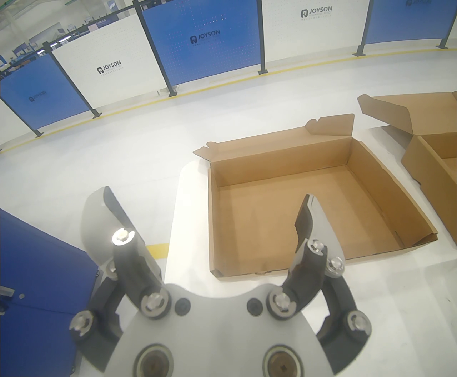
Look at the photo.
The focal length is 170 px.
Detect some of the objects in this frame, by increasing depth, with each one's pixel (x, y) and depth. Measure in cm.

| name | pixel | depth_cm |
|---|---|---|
| open cardboard box | [258, 186] | 39.4 |
| white barrier panel | [292, 28] | 219.6 |
| blue barrier panel | [192, 39] | 224.1 |
| white barrier panel | [115, 62] | 236.2 |

